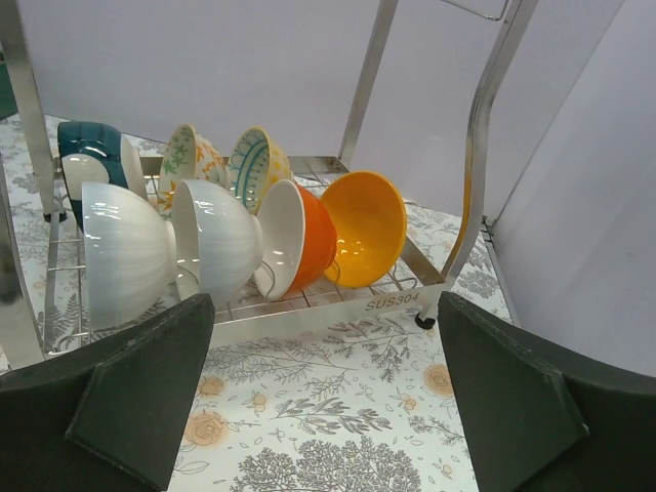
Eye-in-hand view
estimated 3D distance, point 464,396 to point 55,187 - 50.7 cm
less depth (point 464,396 vs point 55,187) - Point 464,396
point 70,57 z-depth - 63.8 cm
greater camera distance (point 44,197, point 484,426) - Point 44,197
point 606,34 depth - 54.5 cm
sensor-to-point 581,248 distance - 49.0 cm
dist point 606,34 to point 44,197 - 74.5 cm
